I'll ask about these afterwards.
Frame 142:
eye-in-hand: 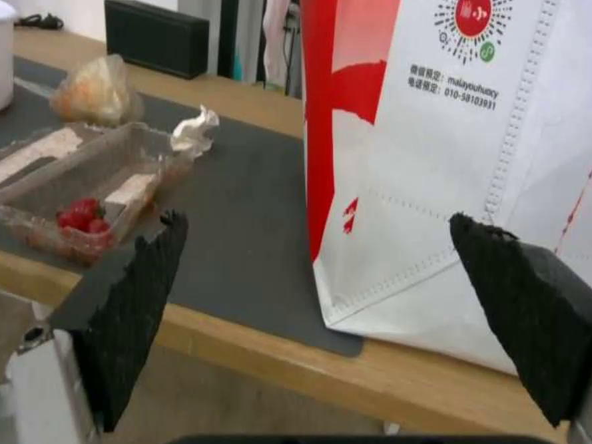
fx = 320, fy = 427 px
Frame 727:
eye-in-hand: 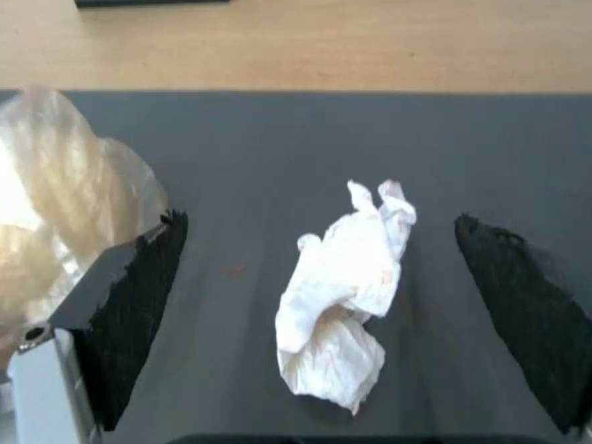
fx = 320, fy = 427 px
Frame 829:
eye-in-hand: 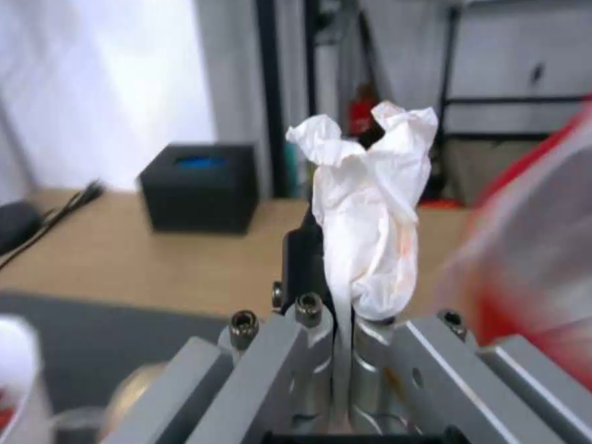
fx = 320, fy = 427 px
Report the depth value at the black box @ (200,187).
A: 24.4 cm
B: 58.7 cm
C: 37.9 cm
B

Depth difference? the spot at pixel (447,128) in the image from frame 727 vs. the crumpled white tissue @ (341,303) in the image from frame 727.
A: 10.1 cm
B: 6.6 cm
A

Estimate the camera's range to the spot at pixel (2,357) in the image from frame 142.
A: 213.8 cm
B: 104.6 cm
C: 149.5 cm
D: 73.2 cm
B

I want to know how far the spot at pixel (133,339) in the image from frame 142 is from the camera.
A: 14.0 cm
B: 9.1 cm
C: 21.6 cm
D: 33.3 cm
B

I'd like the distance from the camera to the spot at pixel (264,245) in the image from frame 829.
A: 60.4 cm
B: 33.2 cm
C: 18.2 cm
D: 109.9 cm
A

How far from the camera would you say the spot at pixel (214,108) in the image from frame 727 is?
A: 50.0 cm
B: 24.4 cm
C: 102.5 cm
B

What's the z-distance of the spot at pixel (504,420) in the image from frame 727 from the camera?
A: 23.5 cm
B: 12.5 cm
B

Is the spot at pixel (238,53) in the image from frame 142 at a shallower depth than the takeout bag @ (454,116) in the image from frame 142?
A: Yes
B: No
B

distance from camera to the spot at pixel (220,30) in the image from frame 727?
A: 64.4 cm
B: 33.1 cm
B

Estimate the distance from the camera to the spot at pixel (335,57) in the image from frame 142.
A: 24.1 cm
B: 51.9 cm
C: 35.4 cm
A

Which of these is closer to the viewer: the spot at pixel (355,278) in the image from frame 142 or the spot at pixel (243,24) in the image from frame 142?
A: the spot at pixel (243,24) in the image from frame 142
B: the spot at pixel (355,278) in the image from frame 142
B

